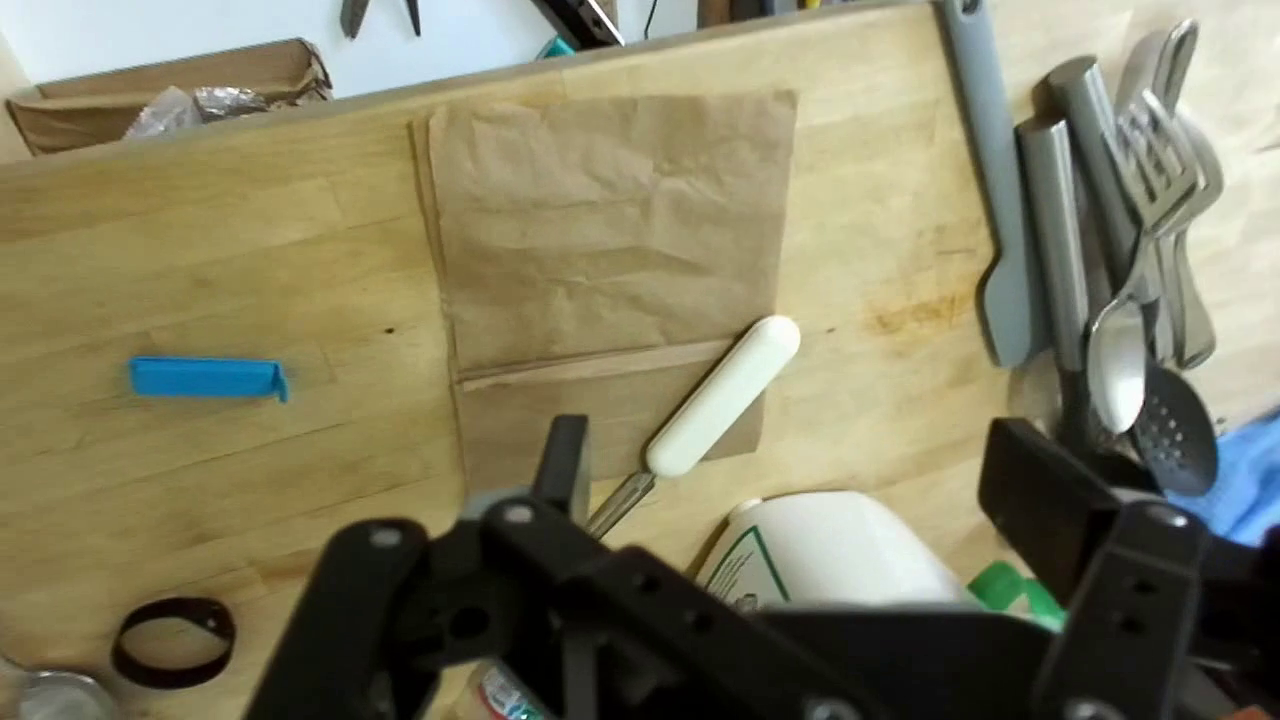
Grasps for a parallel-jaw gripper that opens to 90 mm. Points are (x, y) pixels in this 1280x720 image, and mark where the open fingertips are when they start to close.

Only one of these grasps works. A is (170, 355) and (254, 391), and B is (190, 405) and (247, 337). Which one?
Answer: B

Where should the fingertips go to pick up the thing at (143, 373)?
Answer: [[213, 338], [213, 406]]

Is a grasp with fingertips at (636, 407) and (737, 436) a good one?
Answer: Yes

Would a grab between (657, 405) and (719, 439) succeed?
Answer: Yes

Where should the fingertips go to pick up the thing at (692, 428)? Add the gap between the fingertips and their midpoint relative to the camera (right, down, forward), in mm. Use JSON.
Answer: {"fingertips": [[663, 373], [751, 425]], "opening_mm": 71, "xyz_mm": [36, 21, 406]}

